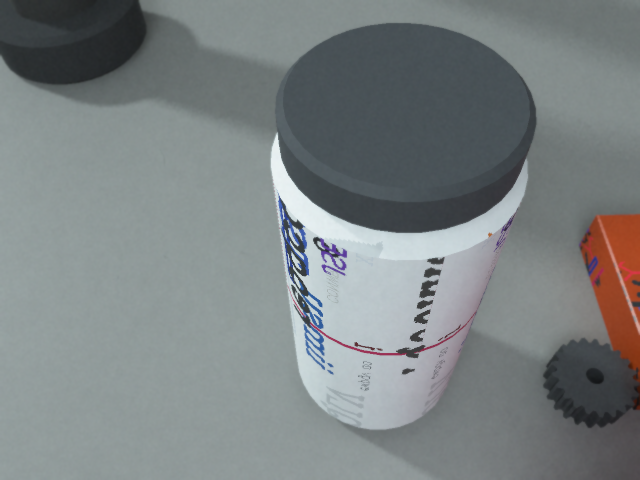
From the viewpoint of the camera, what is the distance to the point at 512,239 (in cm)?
29.6

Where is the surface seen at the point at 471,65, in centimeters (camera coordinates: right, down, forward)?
(3.7, -4.3, 14.4)

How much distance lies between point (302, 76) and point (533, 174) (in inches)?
8.46

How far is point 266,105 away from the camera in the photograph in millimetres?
358

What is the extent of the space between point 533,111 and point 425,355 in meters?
0.08

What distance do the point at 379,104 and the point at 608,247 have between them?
6.81 inches

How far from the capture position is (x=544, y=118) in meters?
0.35

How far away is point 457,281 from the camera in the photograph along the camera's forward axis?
14.8 centimetres

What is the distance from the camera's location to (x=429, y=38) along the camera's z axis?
0.495ft

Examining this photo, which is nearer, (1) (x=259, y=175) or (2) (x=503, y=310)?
(2) (x=503, y=310)

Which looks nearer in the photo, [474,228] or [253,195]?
[474,228]

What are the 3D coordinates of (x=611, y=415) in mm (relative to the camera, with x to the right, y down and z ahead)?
(115, 69, 229)

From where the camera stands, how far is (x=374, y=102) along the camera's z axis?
0.14 metres

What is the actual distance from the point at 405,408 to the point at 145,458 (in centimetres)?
10.8

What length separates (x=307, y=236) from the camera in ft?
0.47

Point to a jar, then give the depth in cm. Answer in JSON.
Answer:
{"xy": [394, 209], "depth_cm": 12.5}

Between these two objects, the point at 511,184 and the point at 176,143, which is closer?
the point at 511,184

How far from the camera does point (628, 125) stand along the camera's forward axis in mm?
341
